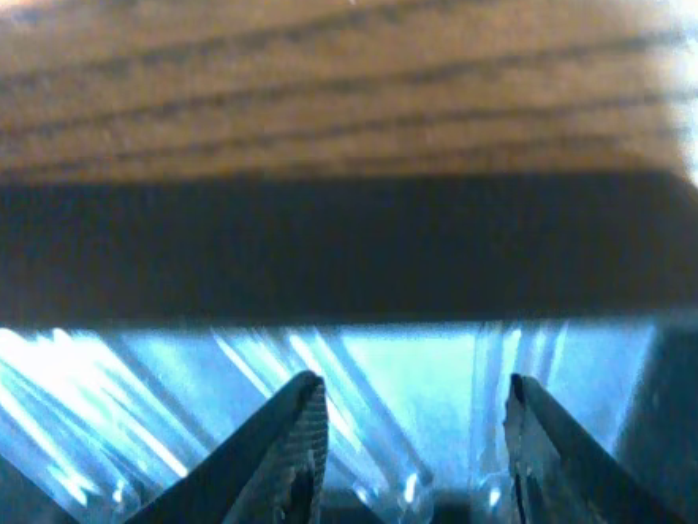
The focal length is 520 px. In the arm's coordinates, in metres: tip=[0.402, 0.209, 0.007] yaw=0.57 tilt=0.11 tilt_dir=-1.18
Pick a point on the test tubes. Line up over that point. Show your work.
Test tubes: at (102, 406)
Spot straight below the gripper: (418, 328)
Gap right in the picture ≈ -0.080 m
Gap up in the picture ≈ -0.029 m
Picture right, in the arm's axes = (cos(yaw), sin(yaw)) = (cos(0.57), sin(0.57)) = (0.842, 0.540)
Picture up, in the arm's axes = (-sin(yaw), cos(yaw)) = (-0.540, 0.842)
Move = gap right × picture right + gap up × picture up = -0.080 × (0.842, 0.540) + (-0.029) × (-0.540, 0.842) = (-0.052, -0.068) m
Goal = tip + move = (0.402, 0.209) + (-0.052, -0.068) = (0.350, 0.141) m
Length of the move = √((-0.052)² + (-0.068)²) = 0.086 m
Lined up already (within 0.02 m)? 0.086 ≥ 0.02, so no
